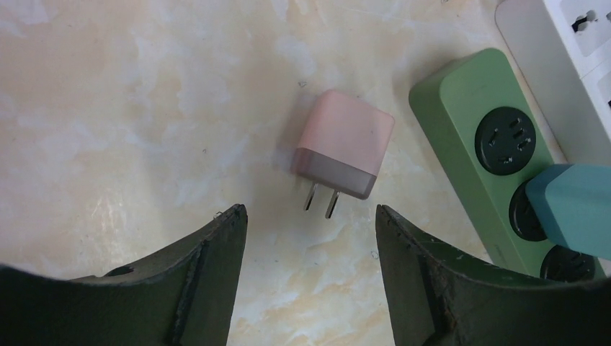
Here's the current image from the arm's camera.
Question: Sweeping across the image from its left edge, which of the green power strip at x=470, y=89 or the plug at x=342, y=145 would the gripper draw level with first? Answer in JSON.
Answer: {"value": "the plug"}

Question: If every pixel's x were replaced by width minus x, which side would the green power strip at x=470, y=89 land on, right or left? Answer in JSON.
Answer: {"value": "left"}

